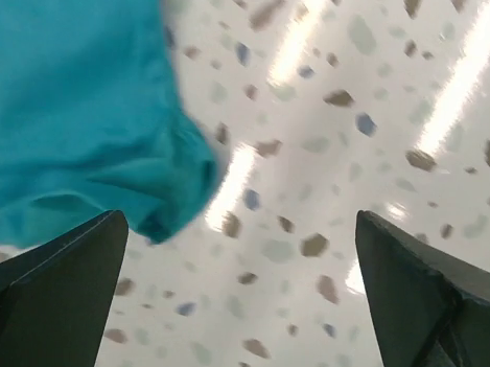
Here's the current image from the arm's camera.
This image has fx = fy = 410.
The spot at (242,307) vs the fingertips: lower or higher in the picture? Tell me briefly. The spot at (242,307) is lower in the picture.
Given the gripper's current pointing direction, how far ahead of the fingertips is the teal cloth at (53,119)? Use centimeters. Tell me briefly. About 15.6 cm along the axis.
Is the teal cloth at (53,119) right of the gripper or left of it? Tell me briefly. Pretty sure it's left.
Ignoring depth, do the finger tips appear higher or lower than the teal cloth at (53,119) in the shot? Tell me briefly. The finger tips are lower in the shot.
